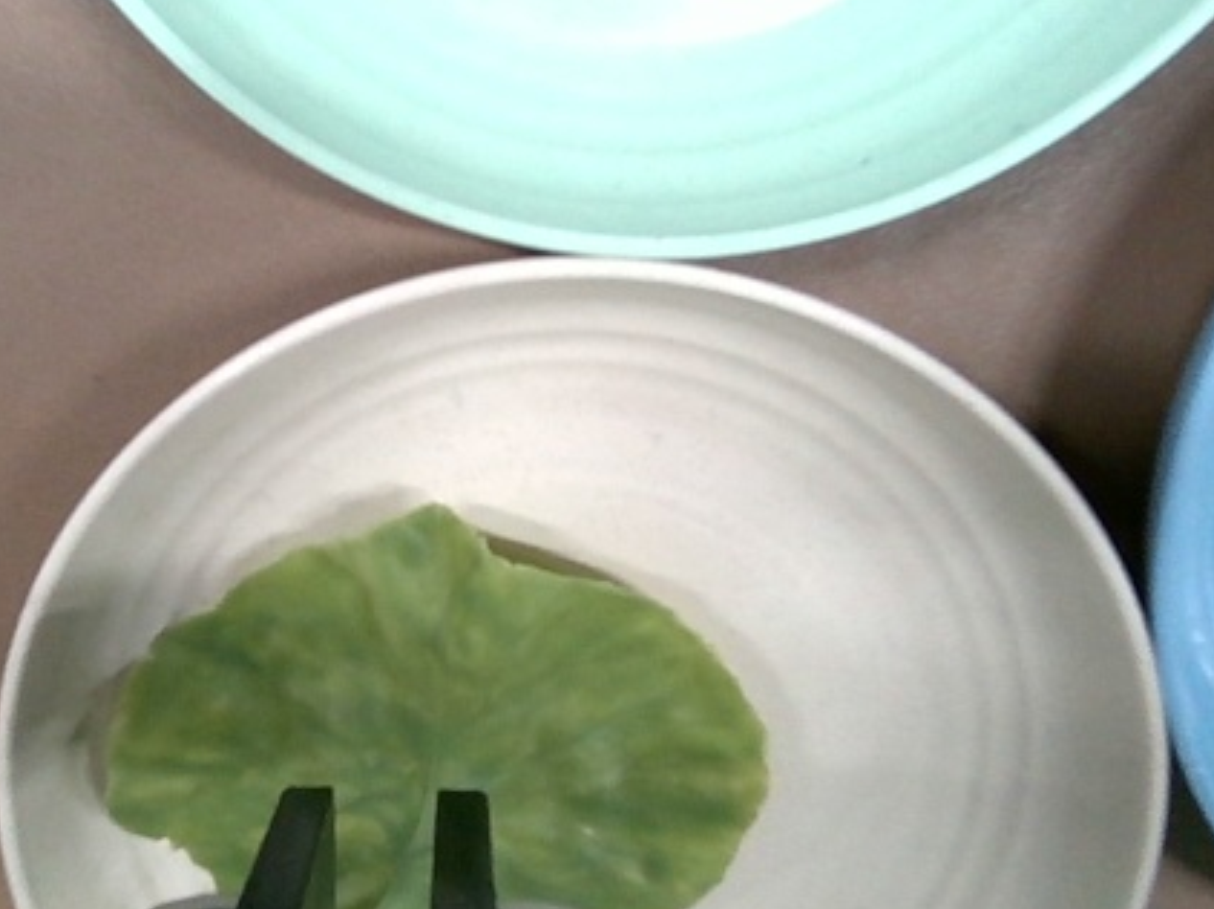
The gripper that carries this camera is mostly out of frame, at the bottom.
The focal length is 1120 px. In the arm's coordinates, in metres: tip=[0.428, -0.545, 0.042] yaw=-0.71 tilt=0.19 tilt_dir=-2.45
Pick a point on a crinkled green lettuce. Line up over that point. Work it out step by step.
Crinkled green lettuce: at (395, 665)
Going straight down, the gripper lands at: (400, 765)
Gap right in the image ~ 0.000 m
Gap up in the image ~ 0.020 m
Image right, in the arm's axes = (cos(yaw), sin(yaw)) = (cos(-0.71), sin(-0.71)) = (0.758, -0.652)
Image up, in the arm's axes = (-sin(yaw), cos(yaw)) = (0.652, 0.758)
Move = gap right * image right + gap up * image up = 0.000 * (0.758, -0.652) + 0.020 * (0.652, 0.758) = (0.013, 0.015) m
Target = tip + move = (0.428, -0.545) + (0.013, 0.015) = (0.441, -0.530) m
Distance to move = sqrt(0.013**2 + 0.015**2) = 0.01985 m
Lined up already (within 0.02 m)? 0.01985 < 0.02, so yes
